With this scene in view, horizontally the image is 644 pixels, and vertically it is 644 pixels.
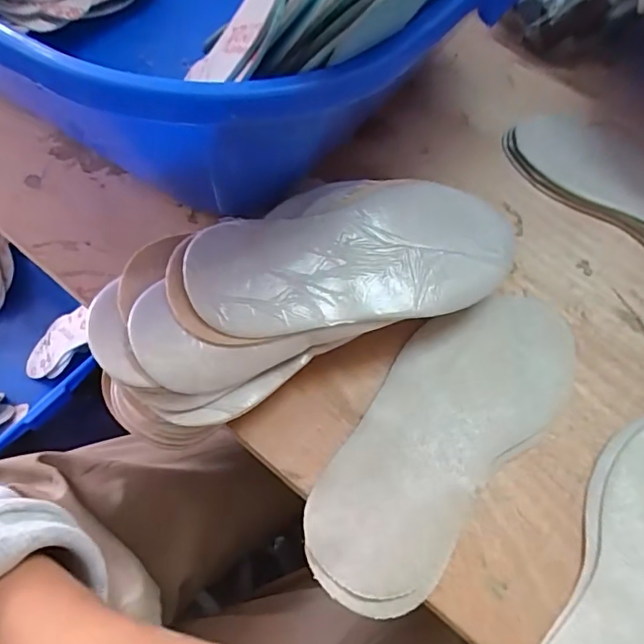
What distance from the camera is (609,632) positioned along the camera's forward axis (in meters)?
0.267

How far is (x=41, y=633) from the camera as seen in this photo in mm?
170

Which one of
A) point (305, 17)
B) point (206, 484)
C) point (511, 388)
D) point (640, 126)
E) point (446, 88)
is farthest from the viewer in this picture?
point (640, 126)

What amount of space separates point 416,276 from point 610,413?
160 mm

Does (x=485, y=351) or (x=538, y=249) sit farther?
(x=538, y=249)

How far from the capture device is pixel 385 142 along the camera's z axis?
46.3 cm

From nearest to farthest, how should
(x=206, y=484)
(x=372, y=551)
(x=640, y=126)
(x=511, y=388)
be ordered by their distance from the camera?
(x=372, y=551) < (x=511, y=388) < (x=206, y=484) < (x=640, y=126)

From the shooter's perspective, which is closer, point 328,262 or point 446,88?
point 328,262

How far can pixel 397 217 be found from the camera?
34.5 centimetres

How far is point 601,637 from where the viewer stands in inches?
10.47

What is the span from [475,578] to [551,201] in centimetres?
31.6

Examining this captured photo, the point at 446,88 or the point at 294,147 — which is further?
the point at 446,88

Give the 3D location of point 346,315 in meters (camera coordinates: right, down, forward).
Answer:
(0.015, -0.004, 0.316)

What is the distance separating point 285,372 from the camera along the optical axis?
1.022ft

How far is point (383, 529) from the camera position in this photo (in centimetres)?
28.8

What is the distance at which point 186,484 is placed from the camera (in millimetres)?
446

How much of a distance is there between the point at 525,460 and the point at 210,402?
0.195 metres

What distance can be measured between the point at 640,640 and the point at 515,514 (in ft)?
0.263

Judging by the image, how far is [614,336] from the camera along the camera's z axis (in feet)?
1.249

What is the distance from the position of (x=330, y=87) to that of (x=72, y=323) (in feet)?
2.878

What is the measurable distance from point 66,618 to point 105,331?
0.153 m

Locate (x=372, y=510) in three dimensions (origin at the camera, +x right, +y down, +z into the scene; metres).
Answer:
(0.028, 0.107, 0.294)

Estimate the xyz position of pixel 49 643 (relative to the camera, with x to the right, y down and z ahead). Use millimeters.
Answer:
(-87, 103, 167)
